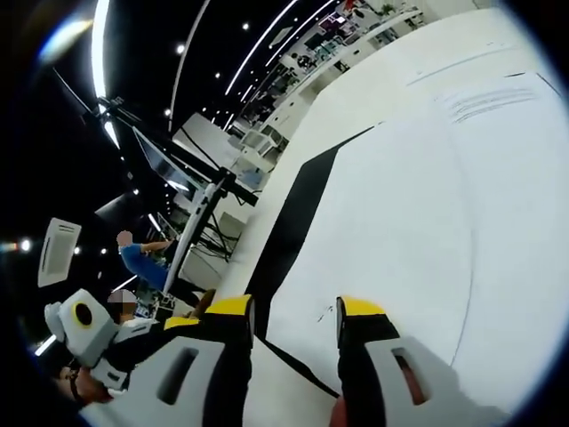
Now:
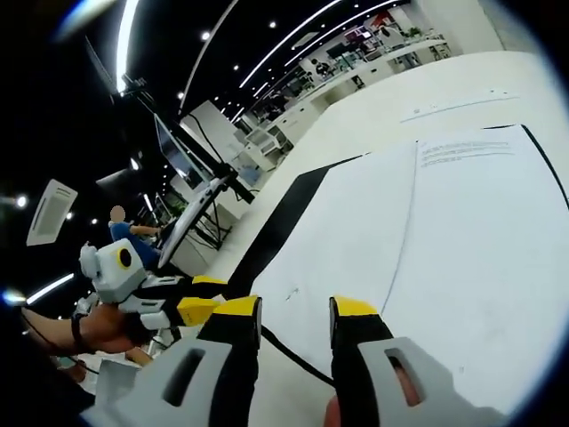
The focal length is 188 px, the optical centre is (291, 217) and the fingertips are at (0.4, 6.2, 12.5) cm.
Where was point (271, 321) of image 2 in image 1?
[303, 350]
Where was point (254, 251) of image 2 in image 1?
[269, 258]
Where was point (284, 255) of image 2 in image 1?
[304, 262]
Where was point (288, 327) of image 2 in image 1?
[326, 358]
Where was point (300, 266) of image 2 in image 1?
[328, 272]
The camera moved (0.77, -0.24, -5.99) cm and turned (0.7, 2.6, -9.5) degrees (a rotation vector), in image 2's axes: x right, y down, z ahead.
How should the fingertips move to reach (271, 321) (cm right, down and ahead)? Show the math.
In image 1: (303, 350)
Lens distortion: too large to triangulate
Estimated depth ≈ 18.9 cm
Right of the camera ≈ -2.3 cm
Down from the camera ≈ 11.8 cm
Offset = (right, down, depth) - fingertips = (-2.3, 11.8, 18.9) - (0.4, 6.2, 12.5) = (-2.7, 5.6, 6.4) cm
If I closed now, would that point be between the fingertips? no
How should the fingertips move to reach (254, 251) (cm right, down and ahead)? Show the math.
In image 1: (269, 258)
Lens distortion: small
Without the rotation = (269, 258) rotated by (-0.7, -2.6, 9.5) degrees = (254, 256)
Disparity in y = 256 - 251 = 5 px, too small to triangulate
Estimated depth ≈ 34.1 cm
Right of the camera ≈ -6.9 cm
Down from the camera ≈ 6.3 cm
Offset = (right, down, depth) - fingertips = (-6.9, 6.3, 34.1) - (0.4, 6.2, 12.5) = (-7.3, 0.1, 21.6) cm
If I closed now, would that point be between the fingertips? no
